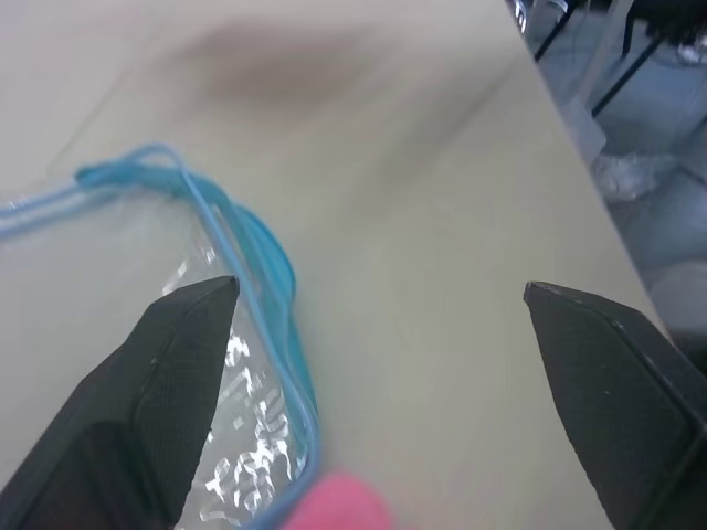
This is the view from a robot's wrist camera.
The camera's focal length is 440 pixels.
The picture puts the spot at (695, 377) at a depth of 61 millimeters.
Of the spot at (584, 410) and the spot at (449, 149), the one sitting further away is the spot at (449, 149).
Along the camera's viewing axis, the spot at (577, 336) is 81 millimeters out.
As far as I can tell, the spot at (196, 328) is 75 millimeters from the camera.
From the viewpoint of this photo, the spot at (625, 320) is 72 millimeters away.
